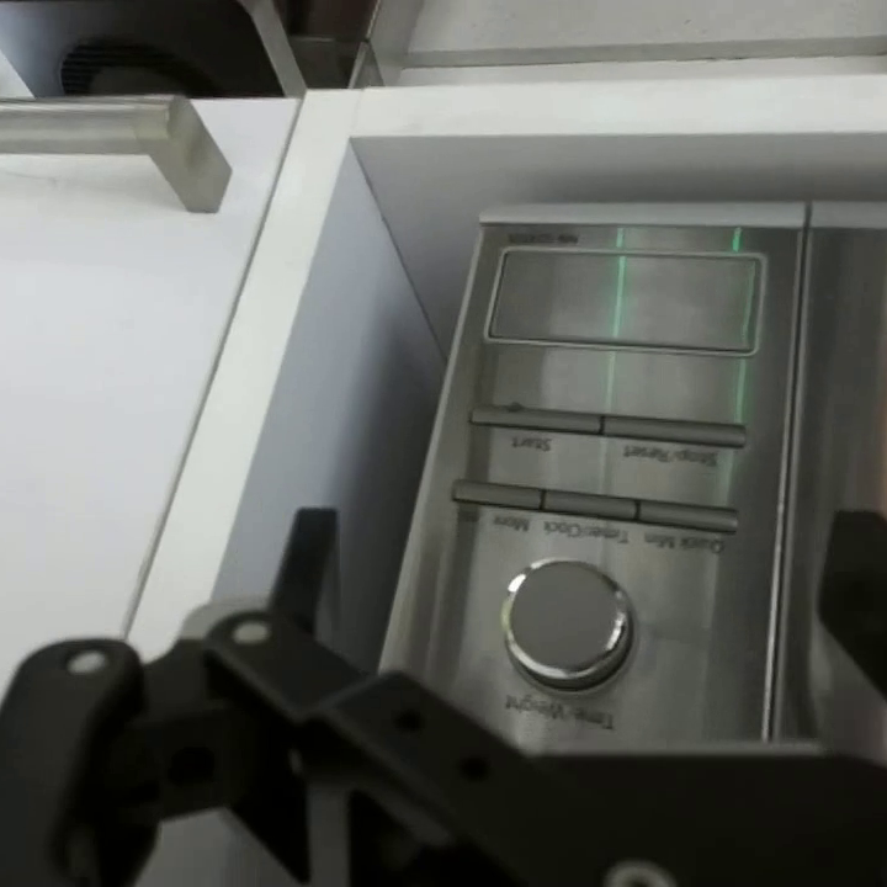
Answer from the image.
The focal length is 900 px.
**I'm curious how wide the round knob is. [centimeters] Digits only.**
2.9

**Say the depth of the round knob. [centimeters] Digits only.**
20.0

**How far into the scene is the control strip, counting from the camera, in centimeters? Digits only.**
23.0

